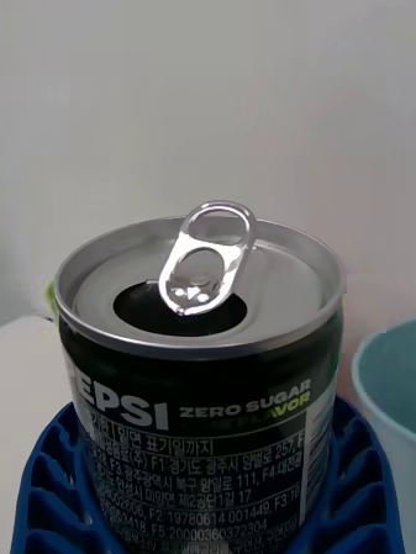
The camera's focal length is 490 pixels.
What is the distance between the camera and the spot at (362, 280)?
~49.9 cm
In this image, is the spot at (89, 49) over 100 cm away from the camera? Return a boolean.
False
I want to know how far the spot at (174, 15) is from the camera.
~52.3 cm
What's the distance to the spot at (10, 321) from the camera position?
~115.3 cm
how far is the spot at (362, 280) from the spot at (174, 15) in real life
~35.7 cm
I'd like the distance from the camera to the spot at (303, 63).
~45.2 cm
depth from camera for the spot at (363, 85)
~42.4 cm
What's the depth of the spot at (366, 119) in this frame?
~43.3 cm
